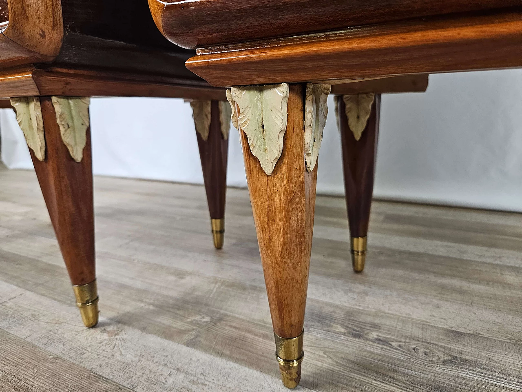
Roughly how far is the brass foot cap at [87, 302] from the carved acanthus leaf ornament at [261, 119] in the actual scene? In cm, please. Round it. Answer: about 33 cm
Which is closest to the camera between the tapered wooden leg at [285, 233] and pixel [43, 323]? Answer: the tapered wooden leg at [285, 233]
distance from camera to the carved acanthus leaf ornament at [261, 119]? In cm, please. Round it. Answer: about 41 cm
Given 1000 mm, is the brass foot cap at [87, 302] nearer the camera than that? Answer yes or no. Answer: yes
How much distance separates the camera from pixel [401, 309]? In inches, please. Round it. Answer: about 24 in
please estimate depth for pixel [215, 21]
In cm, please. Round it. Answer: about 38 cm
